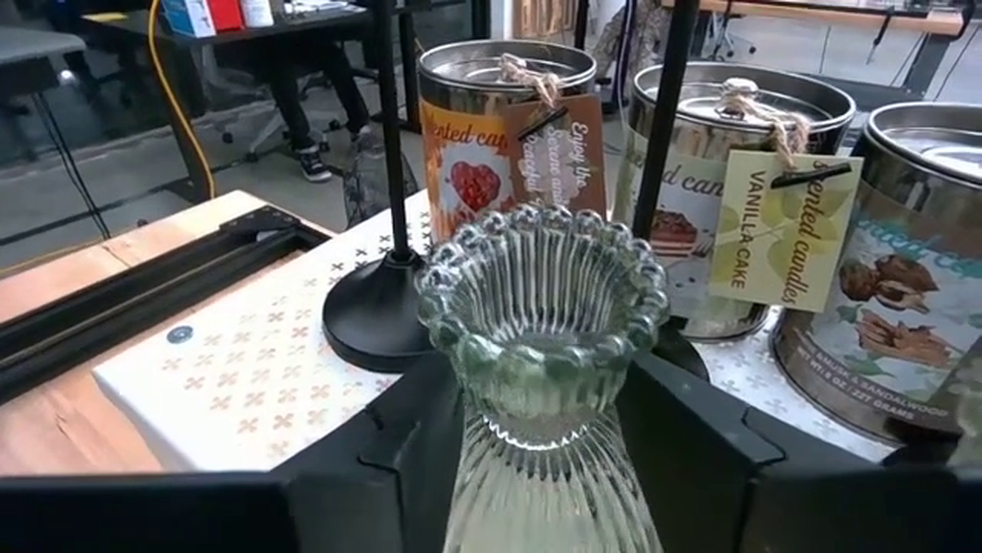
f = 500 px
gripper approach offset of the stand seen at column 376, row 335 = 73 millimetres
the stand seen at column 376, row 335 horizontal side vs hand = left
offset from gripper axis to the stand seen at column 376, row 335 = 58 millimetres to the left / 31 millimetres down
